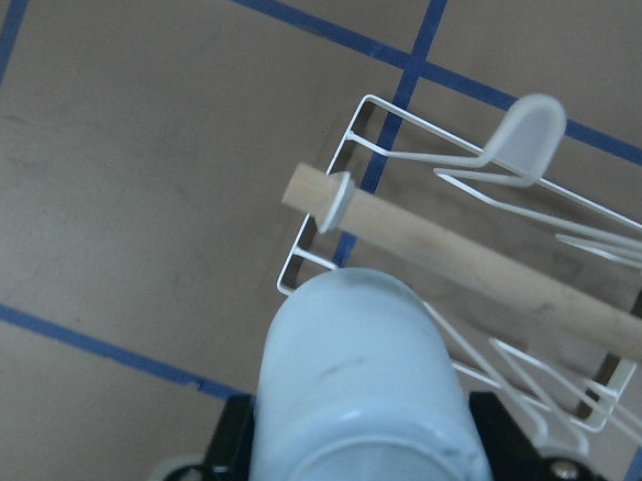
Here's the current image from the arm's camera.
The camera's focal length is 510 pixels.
From this vantage point, how far off is pixel x=307, y=255? Tell me briefly.
Roughly 12.7 inches.
I need to know if pixel x=401, y=47 is closer than 6 inches to the camera. (Y/N)
N.
How far off is pixel x=257, y=236 from whoever took this picture? Tell me briefly.
Approximately 12.8 inches.
how far away is pixel x=213, y=113 from the camera in this shot
Tell me briefly.
Maybe 12.4 inches.
How far is pixel x=611, y=8 from me, looking through this camera? Tell me briefly.
About 12.3 inches from the camera.
Tell me the distance from the camera to pixel x=436, y=305. Tell me briefly.
Around 13.0 inches.
